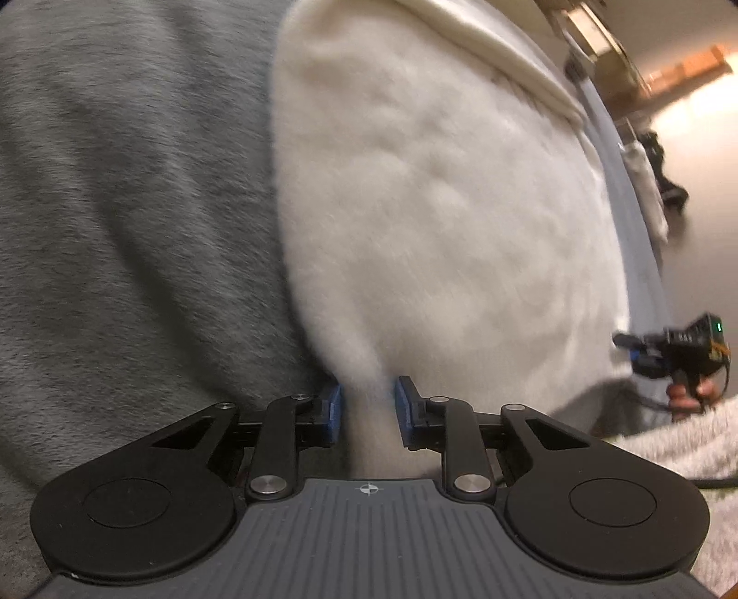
Looking through the camera, the white fluffy garment at (438, 208) is about 19.2 cm away.
Pixel (425, 46) has a depth from the camera of 22.0 cm.
In this photo, of pixel (534, 145) and the grey blanket at (116, 208), the one closer to the camera is the grey blanket at (116, 208).
The range from the camera to pixel (193, 241) is 12.0 cm.
Ranking pixel (292, 343) and pixel (545, 311) by depth, the farther comes out as pixel (545, 311).
